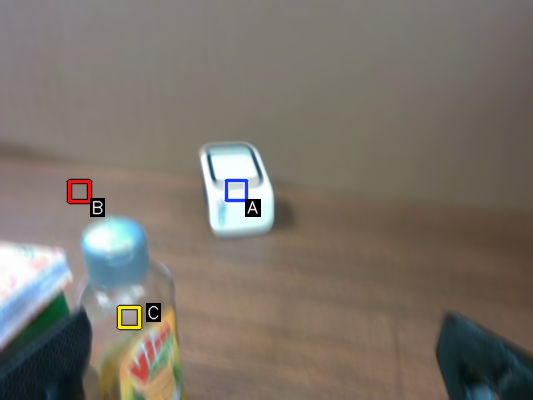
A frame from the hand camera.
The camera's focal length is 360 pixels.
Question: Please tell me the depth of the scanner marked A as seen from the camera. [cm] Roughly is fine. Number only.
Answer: 48

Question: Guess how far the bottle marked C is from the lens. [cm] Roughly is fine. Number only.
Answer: 19

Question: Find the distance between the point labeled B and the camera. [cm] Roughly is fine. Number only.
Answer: 60

